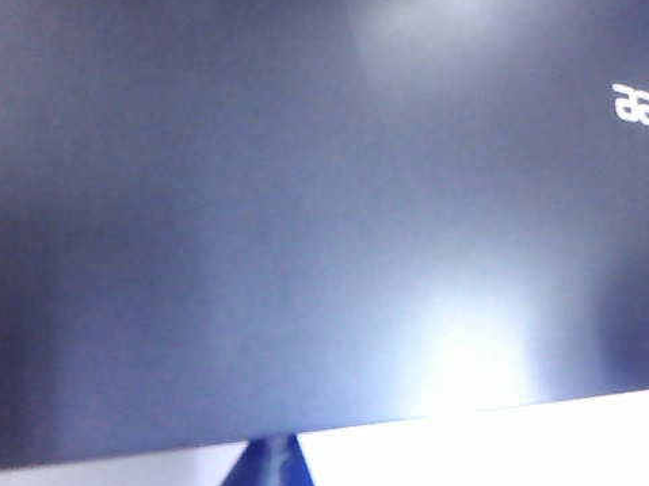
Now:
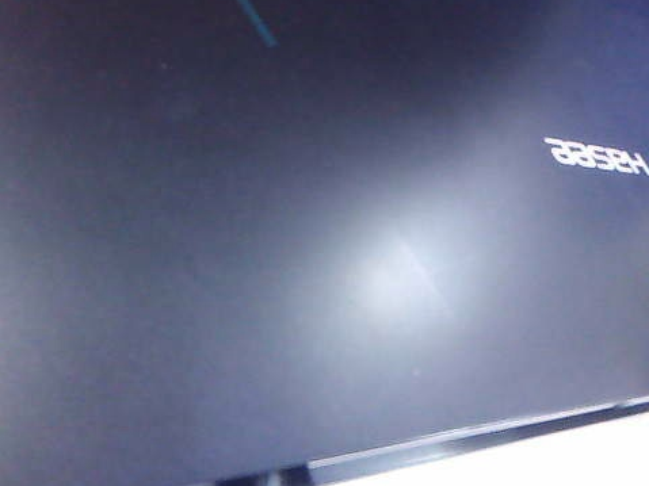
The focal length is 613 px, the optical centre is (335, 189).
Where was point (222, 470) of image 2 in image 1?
moved
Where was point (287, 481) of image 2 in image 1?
on the gripper
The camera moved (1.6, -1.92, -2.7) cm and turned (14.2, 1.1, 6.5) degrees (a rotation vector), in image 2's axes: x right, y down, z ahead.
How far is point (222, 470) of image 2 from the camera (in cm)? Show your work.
Same point in image 1: it moved, so can't triangulate
Depth ~ 7.7 cm
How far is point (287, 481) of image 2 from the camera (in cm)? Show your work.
Same point in image 1: it moves with the camera, so can't triangulate
Depth ~ 8.2 cm
